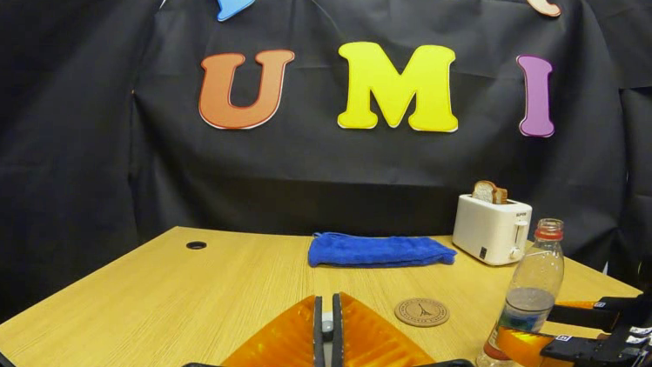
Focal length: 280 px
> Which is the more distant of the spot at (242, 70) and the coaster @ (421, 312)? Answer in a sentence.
The spot at (242, 70), it's more distant.
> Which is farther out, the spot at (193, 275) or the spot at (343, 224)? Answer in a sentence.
The spot at (343, 224) is further.
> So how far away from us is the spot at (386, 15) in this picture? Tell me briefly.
0.719 m.
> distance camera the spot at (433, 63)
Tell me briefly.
0.699 m, roughly.
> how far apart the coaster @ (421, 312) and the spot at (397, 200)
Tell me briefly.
Around 0.400 m.
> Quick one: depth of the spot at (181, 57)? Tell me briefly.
Around 0.763 m.
